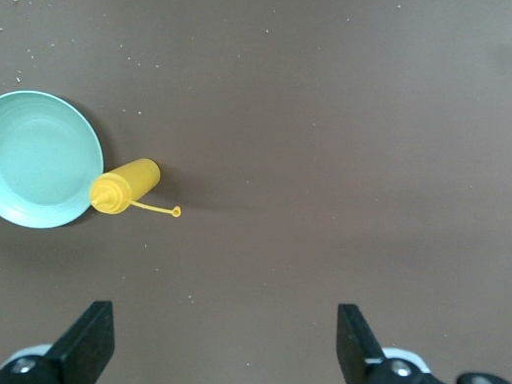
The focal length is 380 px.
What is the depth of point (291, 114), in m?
0.553
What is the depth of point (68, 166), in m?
0.559
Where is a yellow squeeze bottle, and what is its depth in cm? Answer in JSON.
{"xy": [118, 189], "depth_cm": 41.9}
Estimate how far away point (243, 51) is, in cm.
53.8
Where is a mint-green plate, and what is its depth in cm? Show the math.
Location: (33, 154)
Endpoints: (7, 219), (56, 97)
Apparent size = √((56 - 7)² + (219 - 97)²) = 131 px
Actual size ≈ 19.5 cm
Distance = focal length × actual size / apparent size = 380 × 19.5 / 131 = 56.6 cm
